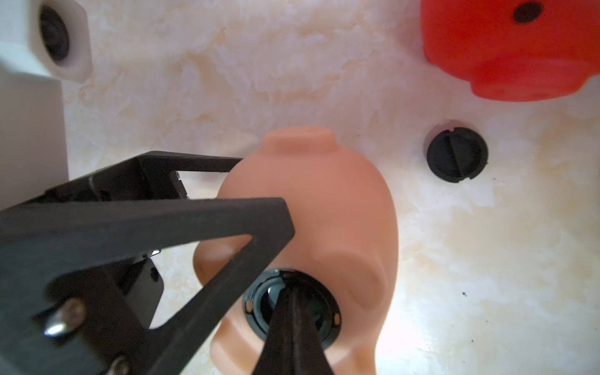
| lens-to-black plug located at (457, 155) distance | 5.8 inches |
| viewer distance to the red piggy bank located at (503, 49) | 3.5 inches |
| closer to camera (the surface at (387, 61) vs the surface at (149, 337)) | The surface at (149, 337) |
